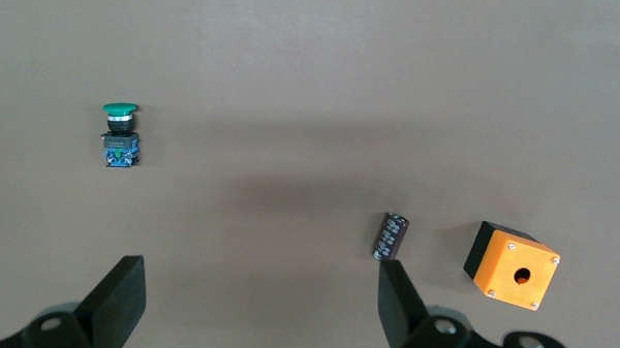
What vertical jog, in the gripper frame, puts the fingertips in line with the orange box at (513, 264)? Shift 151 millimetres down.
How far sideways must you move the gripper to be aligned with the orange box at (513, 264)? It's 286 millimetres to the right.
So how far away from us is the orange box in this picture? Depth: 488 millimetres.
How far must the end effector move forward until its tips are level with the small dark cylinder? About 340 millimetres.
